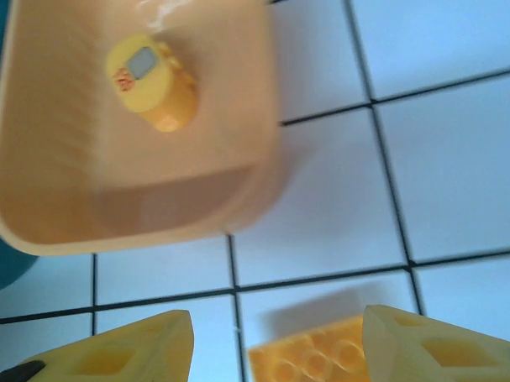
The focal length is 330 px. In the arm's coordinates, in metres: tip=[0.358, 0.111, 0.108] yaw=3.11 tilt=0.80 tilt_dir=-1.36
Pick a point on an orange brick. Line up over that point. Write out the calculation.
Orange brick: at (309, 369)
Spot straight below the gripper: (318, 317)
Error right in the picture ~ -0.003 m
Error up in the picture ~ -0.023 m
Picture right, in the arm's axes = (cos(yaw), sin(yaw)) = (cos(3.11), sin(3.11)) = (-1.000, 0.032)
Picture up, in the arm's axes = (-sin(yaw), cos(yaw)) = (-0.032, -1.000)
Move = error right * picture right + error up * picture up = -0.003 * (-1.000, 0.032) + (-0.023) * (-0.032, -1.000) = (0.004, 0.023) m
Goal = tip + move = (0.358, 0.111) + (0.004, 0.023) = (0.362, 0.134) m
Length of the move = sqrt(0.004**2 + 0.023**2) = 0.023 m
Lined up before the move (within 0.02 m)? 0.023 >= 0.02, so no
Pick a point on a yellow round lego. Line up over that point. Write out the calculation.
Yellow round lego: at (151, 80)
Spot straight below the gripper: (318, 317)
Error right in the picture ~ -0.089 m
Error up in the picture ~ 0.142 m
Picture right, in the arm's axes = (cos(yaw), sin(yaw)) = (cos(3.11), sin(3.11)) = (-1.000, 0.032)
Picture up, in the arm's axes = (-sin(yaw), cos(yaw)) = (-0.032, -1.000)
Move = error right * picture right + error up * picture up = -0.089 * (-1.000, 0.032) + 0.142 * (-0.032, -1.000) = (0.084, -0.145) m
Goal = tip + move = (0.358, 0.111) + (0.084, -0.145) = (0.442, -0.034) m
Length of the move = sqrt(0.084**2 + (-0.145)**2) = 0.168 m
Lined up before the move (within 0.02 m)? 0.168 >= 0.02, so no
